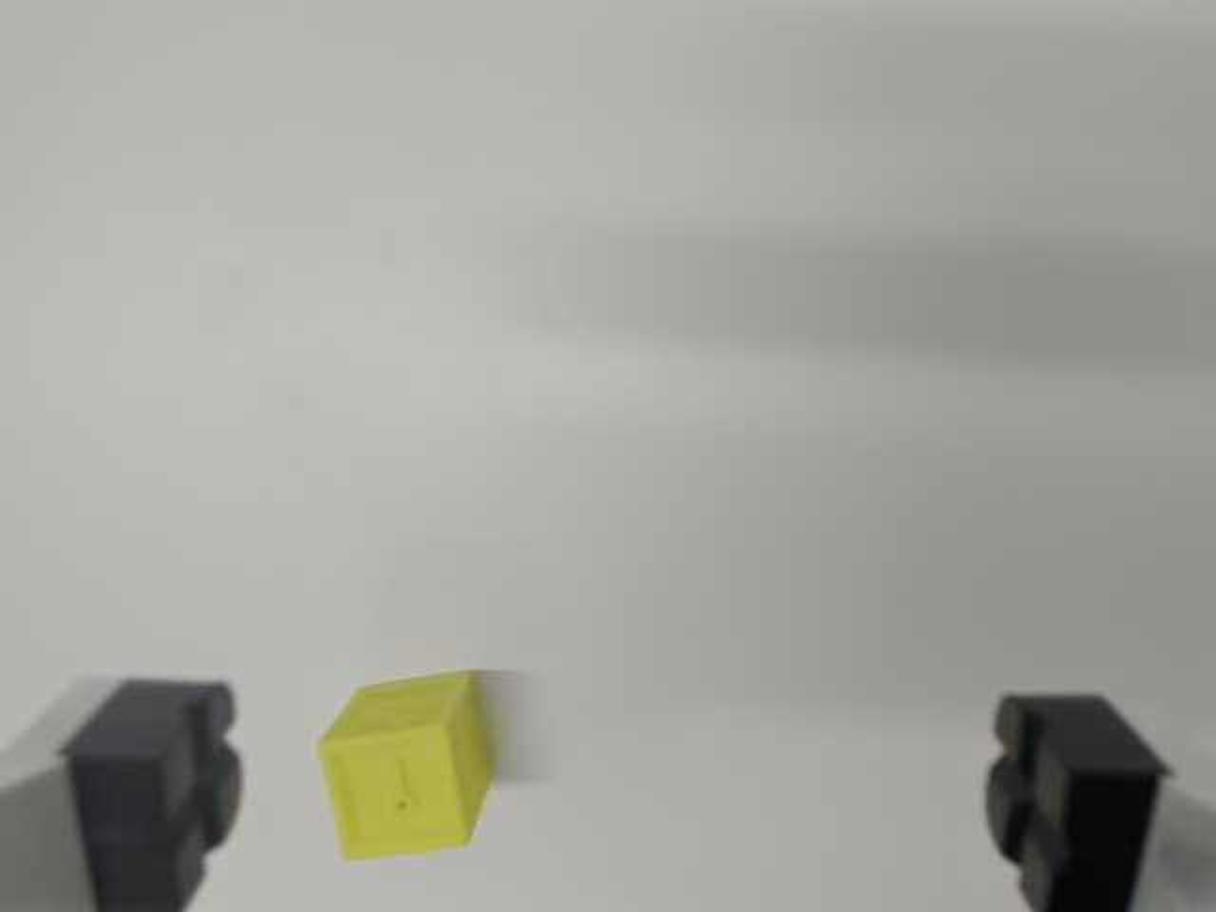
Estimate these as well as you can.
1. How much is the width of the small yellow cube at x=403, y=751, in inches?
About 2.7in.
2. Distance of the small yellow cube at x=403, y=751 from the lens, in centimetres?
39.5cm.
